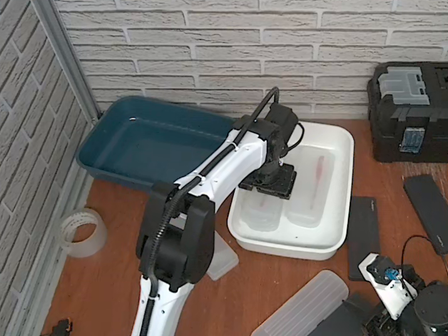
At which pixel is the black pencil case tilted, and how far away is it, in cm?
(439, 221), 102.7 cm
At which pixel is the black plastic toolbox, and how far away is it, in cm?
(420, 113), 101.3 cm
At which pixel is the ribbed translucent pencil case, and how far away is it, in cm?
(294, 319), 87.1 cm
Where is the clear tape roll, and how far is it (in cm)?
(86, 248), 95.7 cm
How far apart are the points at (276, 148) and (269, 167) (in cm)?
6.9
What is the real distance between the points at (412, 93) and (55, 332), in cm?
88.5
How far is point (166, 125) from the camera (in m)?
1.205
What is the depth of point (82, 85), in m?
1.162
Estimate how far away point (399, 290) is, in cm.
62.6
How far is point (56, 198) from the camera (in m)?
1.095
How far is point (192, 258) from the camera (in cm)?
59.8
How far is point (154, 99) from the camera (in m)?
1.219
